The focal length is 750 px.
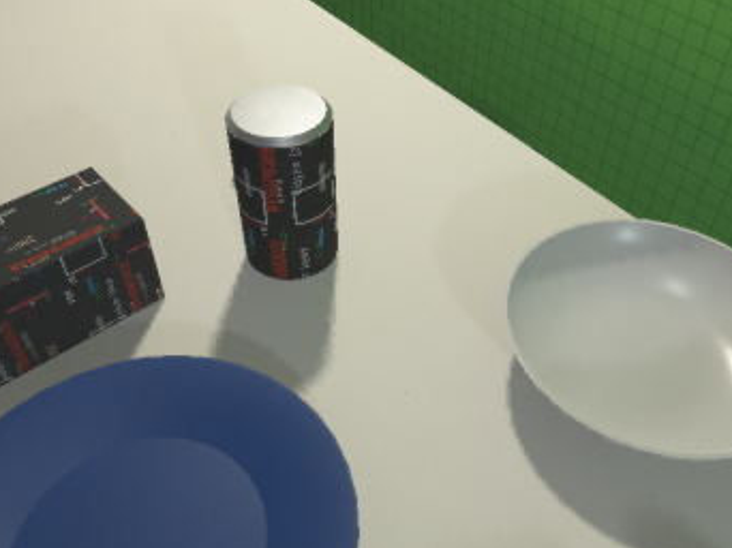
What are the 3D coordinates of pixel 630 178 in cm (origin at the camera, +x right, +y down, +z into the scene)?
(27.9, -10.0, 77.2)

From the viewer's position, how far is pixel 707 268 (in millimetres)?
500

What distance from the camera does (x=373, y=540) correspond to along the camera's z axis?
399 millimetres

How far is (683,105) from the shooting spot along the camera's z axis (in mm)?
679

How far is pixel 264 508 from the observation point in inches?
16.05

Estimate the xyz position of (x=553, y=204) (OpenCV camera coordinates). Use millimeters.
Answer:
(150, -55, 586)

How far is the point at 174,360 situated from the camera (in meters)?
0.459

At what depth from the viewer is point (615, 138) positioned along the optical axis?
30.07 inches

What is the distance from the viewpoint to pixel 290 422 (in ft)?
1.416

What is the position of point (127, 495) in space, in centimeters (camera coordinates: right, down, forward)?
(-12.7, 11.8, 41.4)

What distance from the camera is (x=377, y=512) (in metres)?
0.409

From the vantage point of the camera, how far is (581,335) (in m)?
0.488
